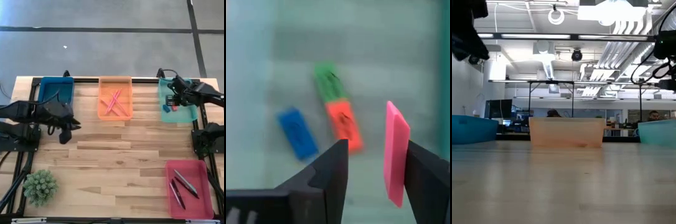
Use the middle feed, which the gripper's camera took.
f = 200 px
the pink eraser at (396, 152) fingertip range	0.7 in
